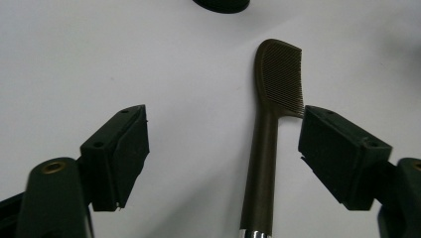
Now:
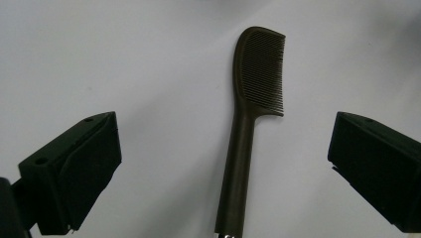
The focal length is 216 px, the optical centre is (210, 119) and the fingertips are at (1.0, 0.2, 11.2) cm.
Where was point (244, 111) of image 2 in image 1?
[268, 109]
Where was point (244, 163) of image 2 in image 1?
[270, 157]
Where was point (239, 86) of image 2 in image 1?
[261, 88]
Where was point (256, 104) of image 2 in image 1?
[278, 105]
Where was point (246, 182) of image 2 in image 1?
[273, 177]
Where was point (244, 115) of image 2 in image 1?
[268, 112]
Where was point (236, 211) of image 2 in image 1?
[265, 205]
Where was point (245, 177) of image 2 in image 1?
[272, 171]
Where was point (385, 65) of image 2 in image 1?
[399, 83]
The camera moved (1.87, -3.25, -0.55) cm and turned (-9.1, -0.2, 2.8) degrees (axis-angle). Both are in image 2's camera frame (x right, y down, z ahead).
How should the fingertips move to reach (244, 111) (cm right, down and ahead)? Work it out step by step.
Same point in image 1: (268, 109)
Lens distortion: small
Corrected for the turn = (268, 109) rotated by (9.1, 0.2, -2.8) degrees = (269, 71)
Parallax in y = 71 − 111 = -40 px
Pixels from centre = 71 − 119 = -48 px
Depth = (focal length × move down − pixels from centre × move ahead) / parallax = (216 × (-3.25) − (-48) × (-0.55)) / (-40) = (-702 − 26.4) / (-40) = -728.4 / (-40) = 18.2 cm
Right of the camera = (x − centre x) × depth / focal length = (244 − 210) × 18.2 / 216 = 2.9 cm
Down from the camera = (y − centre y) × depth / focal length = (111 − 119) × 18.2 / 216 = -0.7 cm
From the fingertips = (right, down, depth) − fingertips = (2.9, -0.7, 18.2) − (1.0, 0.2, 11.2) = (1.9, -0.9, 7.0) cm
Between the fingers? no
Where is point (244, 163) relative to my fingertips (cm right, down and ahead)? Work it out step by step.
Same point in image 1: (270, 157)
Lens distortion: small
Corrected for the turn = (270, 157) rotated by (9.1, 0.2, -2.8) degrees = (271, 119)
Parallax in y = 119 − 163 = -44 px
Pixels from centre = 119 − 119 = 0 px
Depth = (focal length × move down − pixels from centre × move ahead) / parallax = (216 × (-3.25) − 0 × (-0.55)) / (-44) = (-702 − 0) / (-44) = -702 / (-44) = 16.0 cm
Right of the camera = (x − centre x) × depth / focal length = (244 − 210) × 16.0 / 216 = 2.5 cm
Down from the camera = (y − centre y) × depth / focal length = (163 − 119) × 16.0 / 216 = 3.3 cm
From the fingertips = (right, down, depth) − fingertips = (2.5, 3.3, 16.0) − (1.0, 0.2, 11.2) = (1.5, 3.1, 4.8) cm
Between the fingers? no
